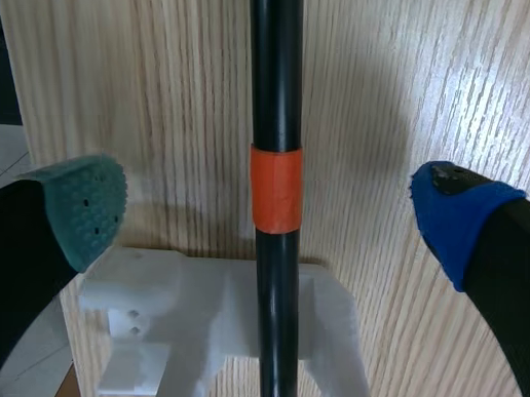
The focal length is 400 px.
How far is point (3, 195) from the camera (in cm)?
8.2
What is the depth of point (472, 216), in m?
0.088
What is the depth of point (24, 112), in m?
0.117
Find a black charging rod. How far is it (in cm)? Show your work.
Position in the image: (276, 41)
Endpoints: (251, 164), (301, 164)
Size in the image = 301 - 251 = 50 px
Real size ≈ 1.2 cm
Distance = focal length × real size / size in the image = 400 × 1.2 / 50 = 9.6 cm
